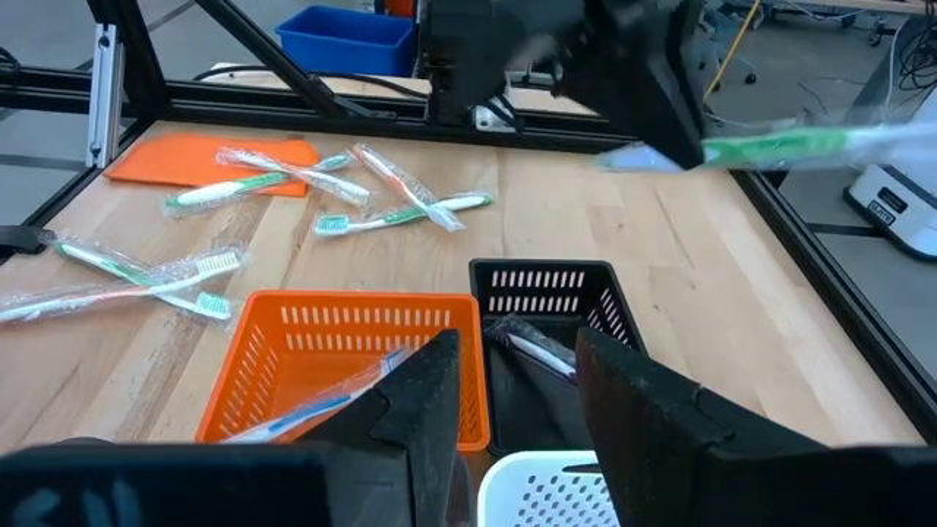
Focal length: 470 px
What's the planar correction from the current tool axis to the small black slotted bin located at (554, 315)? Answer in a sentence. You'd move 0.058 m right and 0.120 m down.
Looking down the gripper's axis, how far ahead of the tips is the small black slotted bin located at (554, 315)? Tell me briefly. 0.257 m or so.
